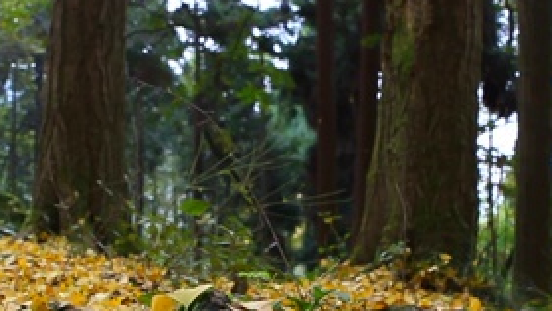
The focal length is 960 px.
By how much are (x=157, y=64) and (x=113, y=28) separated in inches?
397

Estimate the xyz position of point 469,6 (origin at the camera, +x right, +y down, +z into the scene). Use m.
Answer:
(1.10, -0.84, 5.43)

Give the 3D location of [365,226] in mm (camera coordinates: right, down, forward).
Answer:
(532, 425, 5741)

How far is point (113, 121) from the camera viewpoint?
258 inches

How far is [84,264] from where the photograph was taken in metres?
4.70

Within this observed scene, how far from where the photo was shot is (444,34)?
5.36 metres

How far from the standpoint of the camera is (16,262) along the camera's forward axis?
460 centimetres

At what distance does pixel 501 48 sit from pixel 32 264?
42.6 feet

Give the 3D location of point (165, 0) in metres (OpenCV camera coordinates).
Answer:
(-1.85, -2.58, 16.04)

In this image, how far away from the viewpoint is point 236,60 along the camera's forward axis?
13.0 metres

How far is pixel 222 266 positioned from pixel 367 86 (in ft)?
28.7

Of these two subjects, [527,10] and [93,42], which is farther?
[527,10]

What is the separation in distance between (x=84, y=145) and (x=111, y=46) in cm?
74

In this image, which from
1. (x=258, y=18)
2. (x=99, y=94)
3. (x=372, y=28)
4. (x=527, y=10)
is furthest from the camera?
(x=258, y=18)

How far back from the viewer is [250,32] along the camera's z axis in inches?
574

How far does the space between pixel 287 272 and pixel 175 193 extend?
86 centimetres

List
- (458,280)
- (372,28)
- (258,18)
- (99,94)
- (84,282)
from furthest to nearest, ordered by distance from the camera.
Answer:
(258,18), (372,28), (99,94), (458,280), (84,282)

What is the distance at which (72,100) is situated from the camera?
21.2 feet

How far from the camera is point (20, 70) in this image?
29.2 meters

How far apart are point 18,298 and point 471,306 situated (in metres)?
2.06

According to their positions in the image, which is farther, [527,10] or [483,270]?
[527,10]

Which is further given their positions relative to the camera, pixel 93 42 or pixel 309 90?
pixel 309 90

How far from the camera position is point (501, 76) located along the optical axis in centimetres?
1633
